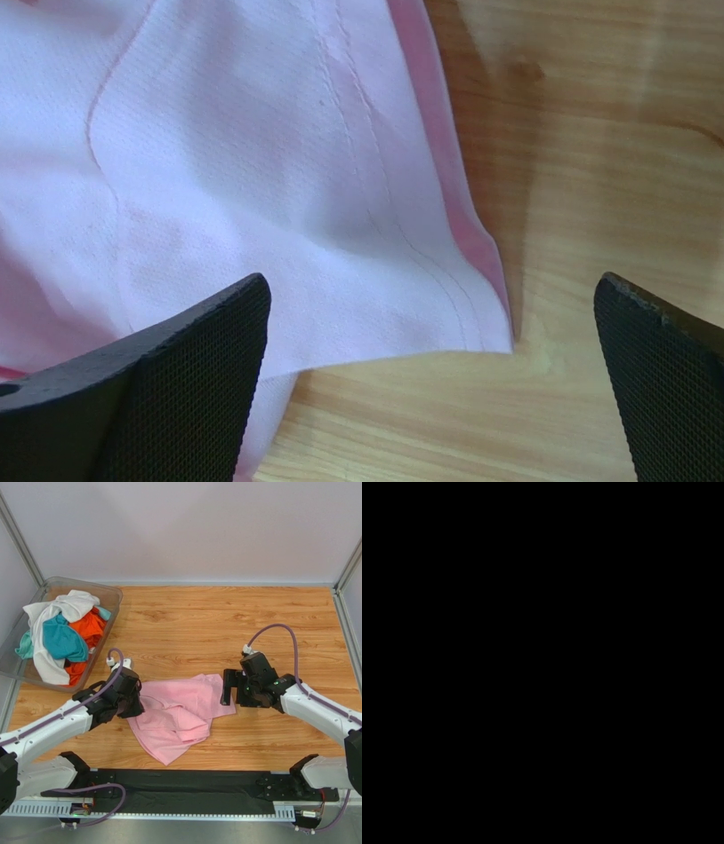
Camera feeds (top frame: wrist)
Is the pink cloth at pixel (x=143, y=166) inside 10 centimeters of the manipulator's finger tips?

Yes.

